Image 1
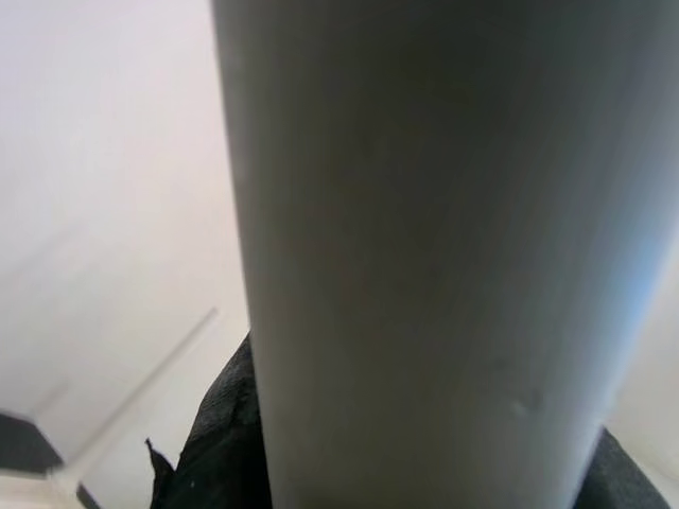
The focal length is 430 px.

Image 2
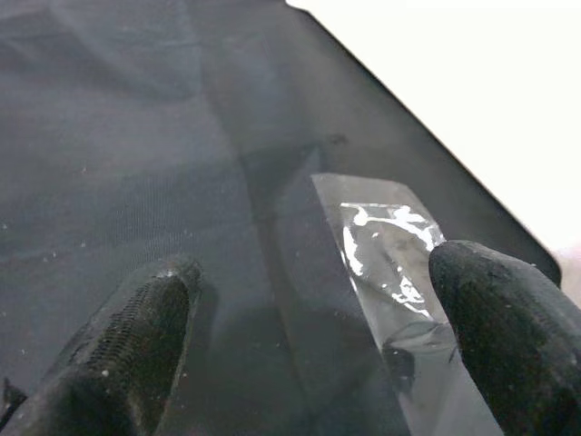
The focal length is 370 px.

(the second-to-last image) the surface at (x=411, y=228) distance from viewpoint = 2.0 in.
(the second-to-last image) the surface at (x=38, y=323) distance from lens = 32.1 in.
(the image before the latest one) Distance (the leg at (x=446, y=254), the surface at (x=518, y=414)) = 1.1 in.
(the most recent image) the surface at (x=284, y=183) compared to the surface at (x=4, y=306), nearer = The surface at (x=4, y=306).
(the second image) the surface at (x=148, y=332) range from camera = 2.7 in.
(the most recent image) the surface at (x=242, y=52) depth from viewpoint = 12.6 in.
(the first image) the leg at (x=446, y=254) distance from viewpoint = 2.0 in.
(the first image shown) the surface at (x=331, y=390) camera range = 2.4 in.
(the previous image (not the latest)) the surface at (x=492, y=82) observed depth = 1.8 in.
